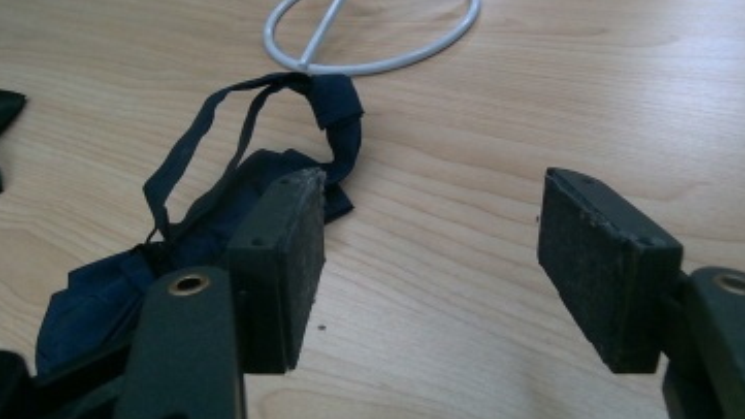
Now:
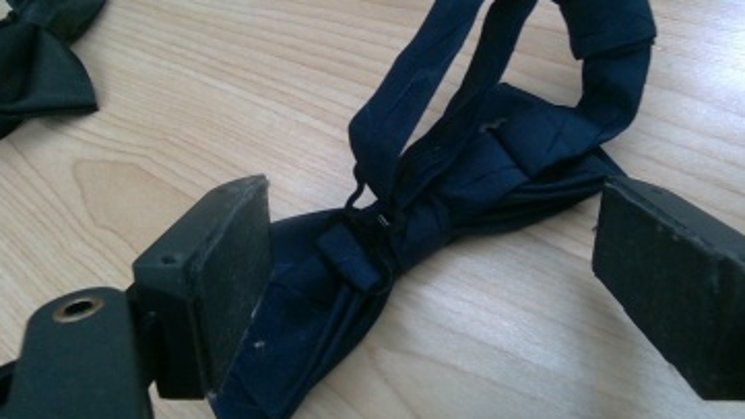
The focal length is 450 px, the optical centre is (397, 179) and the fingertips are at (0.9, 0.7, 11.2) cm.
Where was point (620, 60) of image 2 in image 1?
[344, 129]
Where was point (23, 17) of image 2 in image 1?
out of view
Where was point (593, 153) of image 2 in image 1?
[332, 193]
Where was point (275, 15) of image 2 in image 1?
[149, 110]
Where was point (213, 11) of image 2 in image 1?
[104, 109]
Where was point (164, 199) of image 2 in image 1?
[41, 253]
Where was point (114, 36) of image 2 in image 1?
[25, 133]
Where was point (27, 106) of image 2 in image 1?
out of view
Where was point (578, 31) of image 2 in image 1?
[317, 112]
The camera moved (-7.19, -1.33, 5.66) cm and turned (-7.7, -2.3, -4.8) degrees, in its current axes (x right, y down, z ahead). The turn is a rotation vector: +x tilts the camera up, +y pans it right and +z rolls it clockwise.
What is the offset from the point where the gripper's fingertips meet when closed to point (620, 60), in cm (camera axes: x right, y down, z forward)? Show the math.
Match in image 1: (344, 129)
Lens distortion: small
With the camera's turn undone = (344, 129) rotated by (7.7, 2.3, 4.8) degrees = (368, 63)
Parallax in x = 368 − 620 = -252 px
Pixels from centre = 368 − 397 = -29 px
Depth = (focal length × move right − pixels from centre × move ahead) ÷ parallax = (450 × (-7.19) − (-29) × 5.66) ÷ (-252) = (-3235.5 − (-164.14)) ÷ (-252) = -3071.36 ÷ (-252) = 12.2 cm
Right of the camera = (x − centre x) × depth ÷ focal length = (620 − 397) × 12.2 ÷ 450 = 6.0 cm
Down from the camera = (y − centre y) × depth ÷ focal length = (60 − 179) × 12.2 ÷ 450 = -3.2 cm
Offset = (right, down, depth) − fingertips = (6.0, -3.2, 12.2) − (0.9, 0.7, 11.2) = (5.1, -3.9, 1.0) cm
Between the fingers? no
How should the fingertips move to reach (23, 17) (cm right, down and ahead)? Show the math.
Match in image 1: out of view, so can't triangulate
Depth ≈ 17.7 cm
Right of the camera = (x − centre x) × depth ÷ focal length = (23 − 397) × 17.7 ÷ 450 = -14.7 cm
Down from the camera = (y − centre y) × depth ÷ focal length = (17 − 179) × 17.7 ÷ 450 = -6.4 cm
Offset = (right, down, depth) − fingertips = (-14.7, -6.4, 17.7) − (0.9, 0.7, 11.2) = (-15.6, -7.1, 6.5) cm
Between the fingers? no
